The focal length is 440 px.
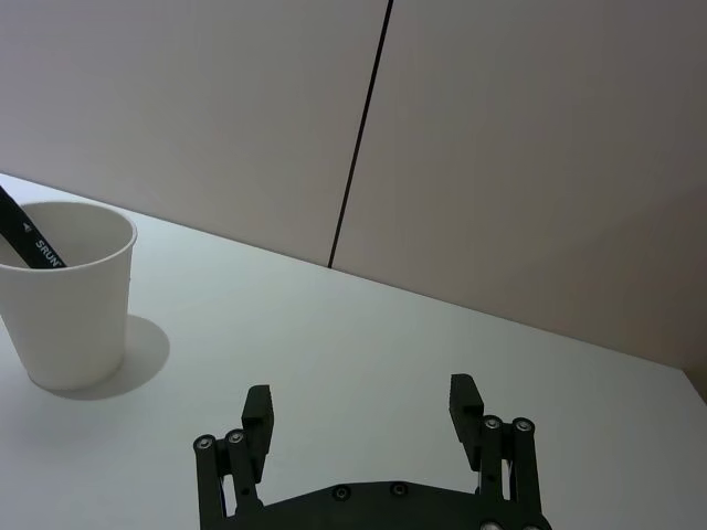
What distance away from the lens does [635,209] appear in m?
0.405

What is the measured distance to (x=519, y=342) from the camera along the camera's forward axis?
476mm

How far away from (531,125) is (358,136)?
0.529 feet

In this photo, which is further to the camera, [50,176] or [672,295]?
[50,176]

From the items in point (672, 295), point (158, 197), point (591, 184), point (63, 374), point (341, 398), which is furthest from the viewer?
point (158, 197)

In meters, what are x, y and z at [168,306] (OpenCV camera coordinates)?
(-0.171, 0.038, 0.406)

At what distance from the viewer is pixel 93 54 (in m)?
0.442

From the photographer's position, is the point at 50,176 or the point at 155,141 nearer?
the point at 155,141

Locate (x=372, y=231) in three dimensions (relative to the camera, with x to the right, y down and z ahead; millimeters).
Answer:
(24, -38, 481)

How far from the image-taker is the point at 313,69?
0.408 m

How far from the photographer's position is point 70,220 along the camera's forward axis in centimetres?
30.3

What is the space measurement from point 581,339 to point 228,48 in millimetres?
488

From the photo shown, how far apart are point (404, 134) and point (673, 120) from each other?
8.91 inches

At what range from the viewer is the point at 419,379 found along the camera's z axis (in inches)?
15.77

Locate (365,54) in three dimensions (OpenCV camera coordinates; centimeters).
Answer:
(1.3, -19.1, 39.3)

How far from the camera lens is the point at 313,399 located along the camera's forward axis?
0.357 meters

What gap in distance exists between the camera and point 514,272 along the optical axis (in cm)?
46.9

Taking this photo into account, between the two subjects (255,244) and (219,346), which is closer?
(219,346)

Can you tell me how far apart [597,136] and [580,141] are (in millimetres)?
14

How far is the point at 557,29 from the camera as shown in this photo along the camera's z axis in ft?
1.145

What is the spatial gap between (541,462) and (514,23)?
14.24 inches

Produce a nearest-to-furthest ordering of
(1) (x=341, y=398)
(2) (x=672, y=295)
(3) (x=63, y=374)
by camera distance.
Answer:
1. (3) (x=63, y=374)
2. (1) (x=341, y=398)
3. (2) (x=672, y=295)

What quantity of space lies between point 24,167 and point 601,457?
2.284 feet
